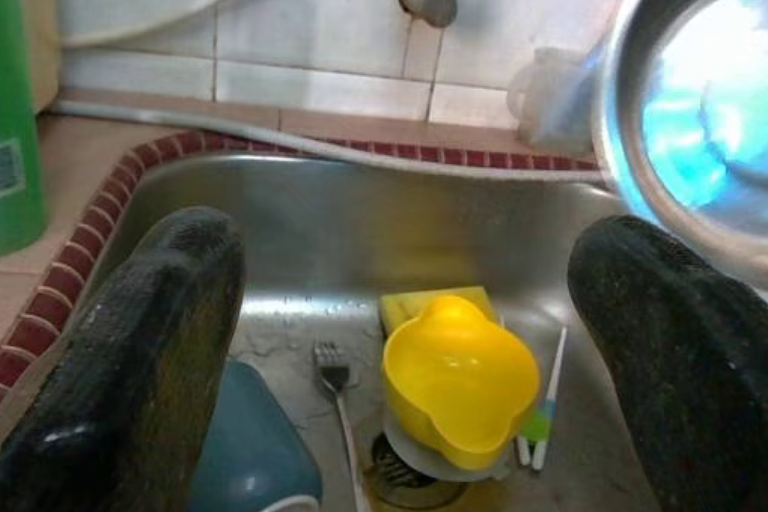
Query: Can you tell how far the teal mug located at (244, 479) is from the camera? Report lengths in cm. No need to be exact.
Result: about 31 centimeters
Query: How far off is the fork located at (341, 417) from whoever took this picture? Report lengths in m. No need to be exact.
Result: about 0.44 meters
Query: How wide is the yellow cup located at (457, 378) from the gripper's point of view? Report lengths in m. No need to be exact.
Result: about 0.11 meters
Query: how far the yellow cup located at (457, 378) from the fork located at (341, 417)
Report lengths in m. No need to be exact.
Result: about 0.09 meters
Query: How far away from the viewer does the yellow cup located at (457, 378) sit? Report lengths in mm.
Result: about 422 millimeters
